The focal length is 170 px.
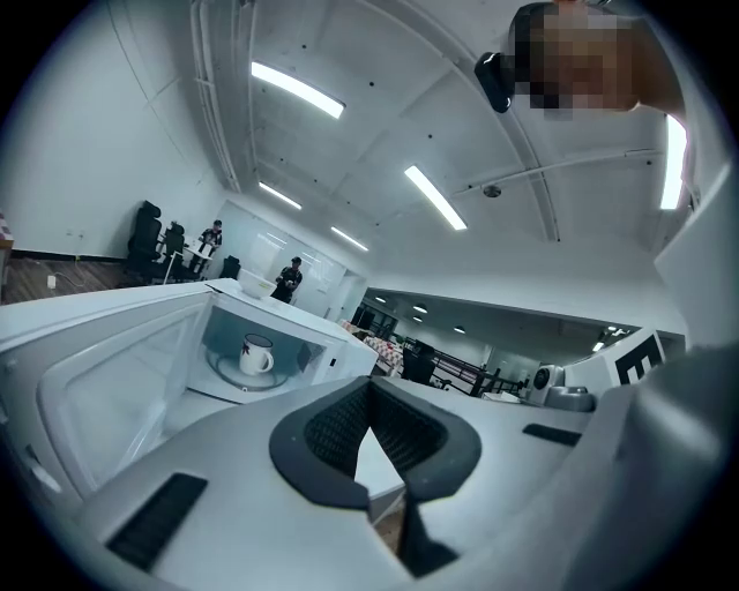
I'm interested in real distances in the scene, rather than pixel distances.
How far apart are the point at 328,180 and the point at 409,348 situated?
420.8cm

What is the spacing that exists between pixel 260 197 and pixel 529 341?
29.722 feet

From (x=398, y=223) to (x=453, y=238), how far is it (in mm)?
1403

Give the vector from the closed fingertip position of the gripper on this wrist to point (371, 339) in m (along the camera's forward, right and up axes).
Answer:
(3.004, 0.024, -0.793)

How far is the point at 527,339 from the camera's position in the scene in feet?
12.87

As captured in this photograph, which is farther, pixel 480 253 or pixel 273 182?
pixel 273 182

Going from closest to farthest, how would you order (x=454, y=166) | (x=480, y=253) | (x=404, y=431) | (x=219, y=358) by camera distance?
(x=404, y=431) < (x=219, y=358) < (x=454, y=166) < (x=480, y=253)

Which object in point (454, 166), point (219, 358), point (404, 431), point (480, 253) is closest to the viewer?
point (404, 431)

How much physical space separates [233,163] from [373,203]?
3649mm

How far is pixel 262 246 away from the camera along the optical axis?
14.969ft

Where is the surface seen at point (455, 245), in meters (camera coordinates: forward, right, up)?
(3.612, 1.928, 1.086)

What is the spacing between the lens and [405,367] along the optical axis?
7.091 ft

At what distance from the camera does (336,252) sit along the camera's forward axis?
5577 millimetres

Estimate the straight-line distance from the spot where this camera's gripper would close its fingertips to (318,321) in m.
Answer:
0.47

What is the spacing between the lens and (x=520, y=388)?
11.677ft

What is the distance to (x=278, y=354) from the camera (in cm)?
56.3

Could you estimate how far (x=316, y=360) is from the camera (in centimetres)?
43.6

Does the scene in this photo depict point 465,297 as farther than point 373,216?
No

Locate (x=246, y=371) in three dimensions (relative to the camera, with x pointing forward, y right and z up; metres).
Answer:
(0.377, -0.319, -0.202)

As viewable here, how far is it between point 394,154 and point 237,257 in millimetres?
4683

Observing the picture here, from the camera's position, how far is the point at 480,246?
122.38 inches

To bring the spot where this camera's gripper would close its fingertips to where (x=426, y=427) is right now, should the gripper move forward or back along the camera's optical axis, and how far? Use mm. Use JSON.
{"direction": "back", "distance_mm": 51}

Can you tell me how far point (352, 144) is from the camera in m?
2.59

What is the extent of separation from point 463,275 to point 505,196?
1649 mm

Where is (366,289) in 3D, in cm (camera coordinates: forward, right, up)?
(576.7, -9.6, 14.8)

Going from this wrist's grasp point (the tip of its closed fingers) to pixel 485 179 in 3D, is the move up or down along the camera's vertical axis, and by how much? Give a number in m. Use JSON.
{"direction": "up", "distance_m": 1.786}

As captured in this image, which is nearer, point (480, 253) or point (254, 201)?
point (480, 253)
